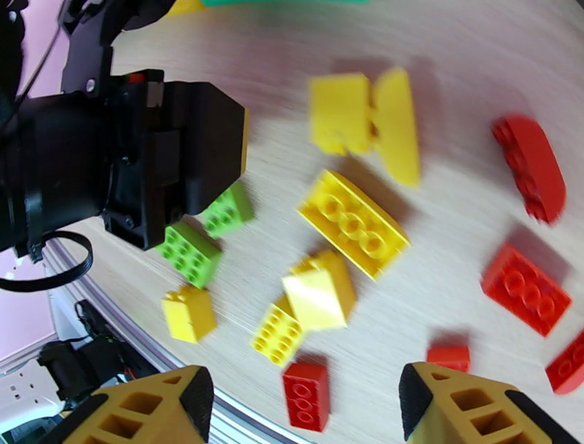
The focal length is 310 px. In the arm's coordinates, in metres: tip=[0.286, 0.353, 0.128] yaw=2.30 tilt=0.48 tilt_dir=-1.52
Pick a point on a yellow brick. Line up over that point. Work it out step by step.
Yellow brick: at (187, 307)
Going straight down, the gripper lands at: (375, 274)
Gap right in the picture ≈ -0.143 m
Gap up in the picture ≈ -0.038 m
Picture right, in the arm's axes = (cos(yaw), sin(yaw)) = (cos(2.30), sin(2.30)) = (-0.666, 0.746)
Picture up, in the arm's axes = (-sin(yaw), cos(yaw)) = (-0.746, -0.666)
Move = gap right × picture right + gap up × picture up = -0.143 × (-0.666, 0.746) + (-0.038) × (-0.746, -0.666) = (0.124, -0.081) m
Goal = tip + move = (0.286, 0.353) + (0.124, -0.081) = (0.410, 0.272) m
Length of the move = √(0.124² + (-0.081)²) = 0.148 m
Lined up before the move (within 0.02 m)? 0.148 ≥ 0.02, so no
